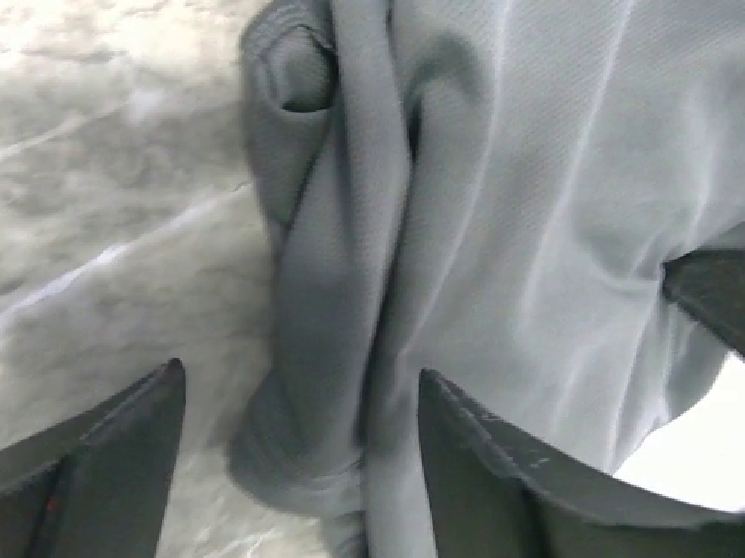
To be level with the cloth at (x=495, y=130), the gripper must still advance five centimetres.
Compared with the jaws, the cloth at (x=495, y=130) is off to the right.
